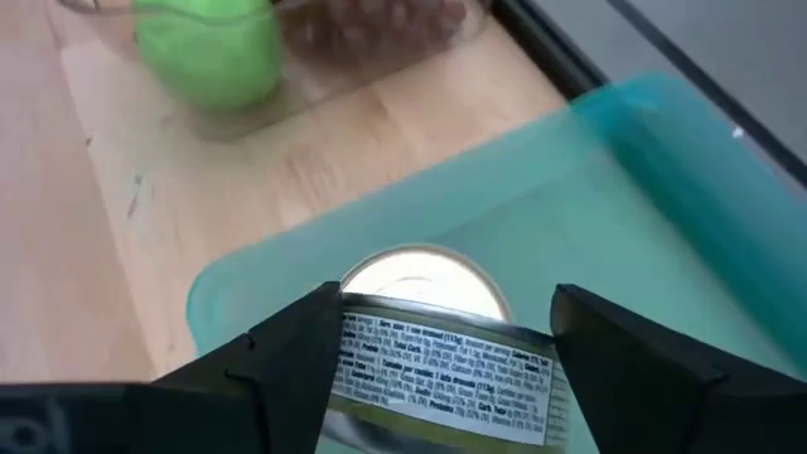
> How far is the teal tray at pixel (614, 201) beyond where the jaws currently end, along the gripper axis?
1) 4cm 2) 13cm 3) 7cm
2
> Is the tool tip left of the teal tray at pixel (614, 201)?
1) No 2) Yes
2
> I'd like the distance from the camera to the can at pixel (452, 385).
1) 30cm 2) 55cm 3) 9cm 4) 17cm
3
